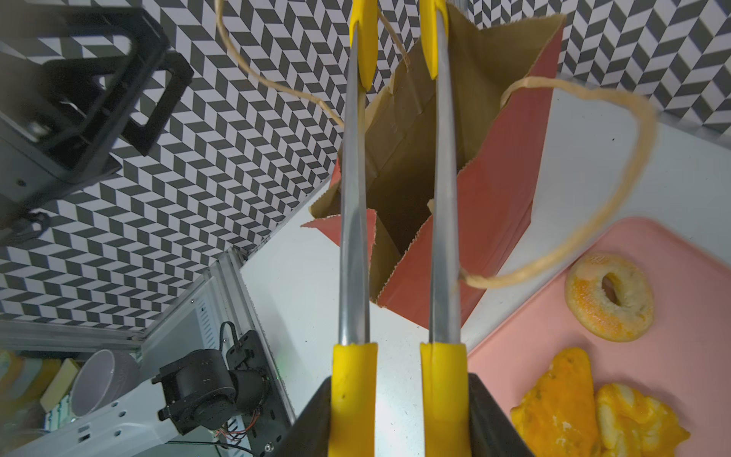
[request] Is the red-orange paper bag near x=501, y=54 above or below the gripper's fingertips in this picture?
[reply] above
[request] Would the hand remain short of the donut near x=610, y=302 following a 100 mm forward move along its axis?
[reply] yes
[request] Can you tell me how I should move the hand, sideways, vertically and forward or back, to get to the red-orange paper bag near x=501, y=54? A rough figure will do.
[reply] right: 85 mm, then up: 116 mm, then forward: 168 mm
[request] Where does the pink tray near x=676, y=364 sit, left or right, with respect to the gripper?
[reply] right
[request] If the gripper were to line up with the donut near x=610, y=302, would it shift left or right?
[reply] right
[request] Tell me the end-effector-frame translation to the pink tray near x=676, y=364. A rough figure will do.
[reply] right: 320 mm, then down: 154 mm, then forward: 132 mm
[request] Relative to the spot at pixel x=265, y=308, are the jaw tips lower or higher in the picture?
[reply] lower
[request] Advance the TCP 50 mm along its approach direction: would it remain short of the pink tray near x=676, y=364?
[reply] yes
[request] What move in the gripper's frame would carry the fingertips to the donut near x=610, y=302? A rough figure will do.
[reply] right: 262 mm, then down: 109 mm, then forward: 175 mm
